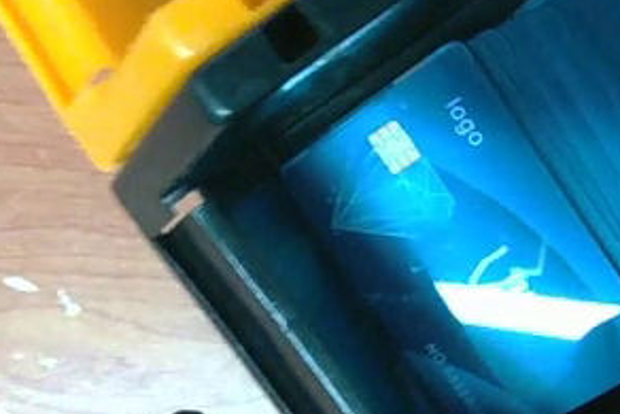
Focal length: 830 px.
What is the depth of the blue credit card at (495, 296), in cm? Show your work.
Real size: about 8.5 cm
Opposite edges: (367, 105), (570, 408)
Size in the image = sqrt((570 - 367)^2 + (408 - 105)^2) = 365 px
Distance from the camera = focal length * real size / size in the image = 830 * 8.5 / 365 = 19.3 cm
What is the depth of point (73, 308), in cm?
21.1
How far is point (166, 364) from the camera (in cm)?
21.1
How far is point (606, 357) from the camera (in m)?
0.192
